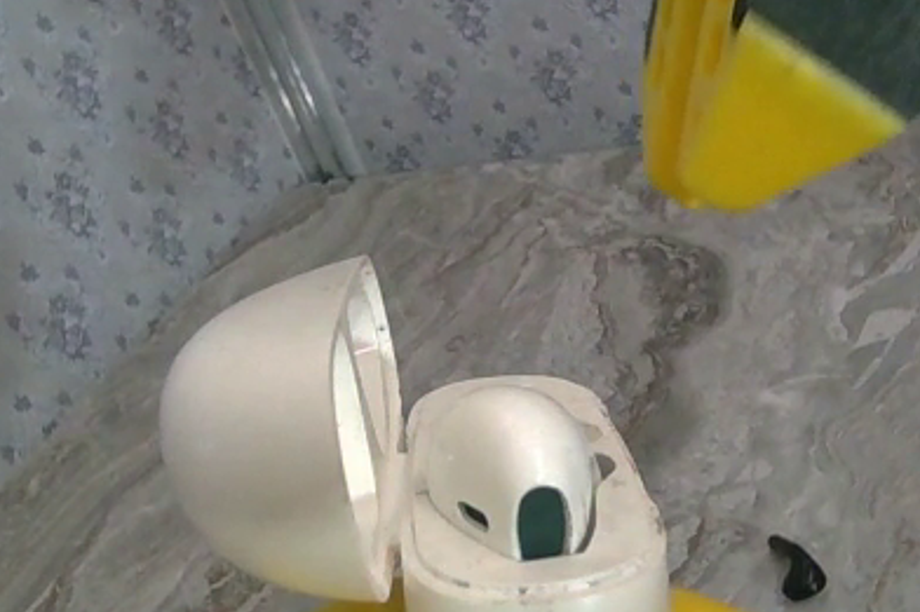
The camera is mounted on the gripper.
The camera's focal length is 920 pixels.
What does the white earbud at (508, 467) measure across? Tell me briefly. Best guess: 1.3 cm.
